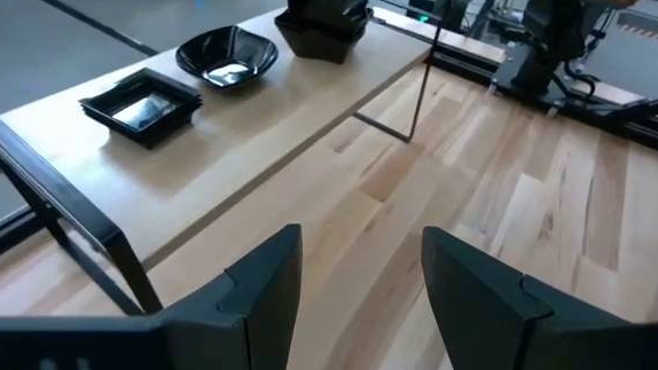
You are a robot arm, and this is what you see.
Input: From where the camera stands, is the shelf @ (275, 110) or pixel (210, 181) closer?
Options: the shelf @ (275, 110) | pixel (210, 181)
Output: pixel (210, 181)
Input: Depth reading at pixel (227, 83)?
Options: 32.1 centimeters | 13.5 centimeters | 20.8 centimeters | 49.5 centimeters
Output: 32.1 centimeters
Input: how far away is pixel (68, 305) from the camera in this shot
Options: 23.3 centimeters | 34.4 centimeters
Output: 34.4 centimeters
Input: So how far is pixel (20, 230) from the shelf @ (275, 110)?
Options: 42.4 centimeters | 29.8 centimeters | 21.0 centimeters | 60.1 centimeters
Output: 29.8 centimeters
